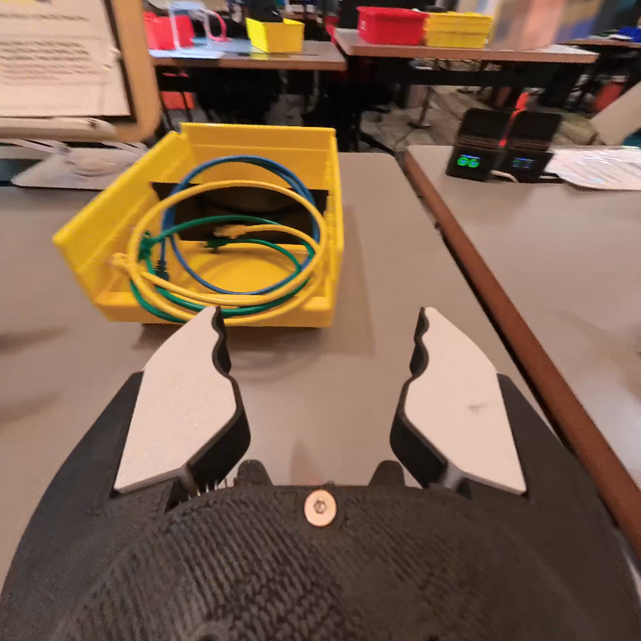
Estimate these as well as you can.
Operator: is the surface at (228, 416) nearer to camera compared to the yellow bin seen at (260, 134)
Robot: Yes
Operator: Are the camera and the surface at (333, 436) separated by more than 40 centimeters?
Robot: No
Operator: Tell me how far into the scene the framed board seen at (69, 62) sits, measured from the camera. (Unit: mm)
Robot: 334 millimeters
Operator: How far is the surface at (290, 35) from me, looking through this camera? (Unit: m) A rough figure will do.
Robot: 1.35 meters
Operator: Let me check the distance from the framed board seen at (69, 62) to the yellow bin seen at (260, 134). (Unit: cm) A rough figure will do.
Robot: 24 centimeters
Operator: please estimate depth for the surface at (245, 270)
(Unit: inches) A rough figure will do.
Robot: 13 inches
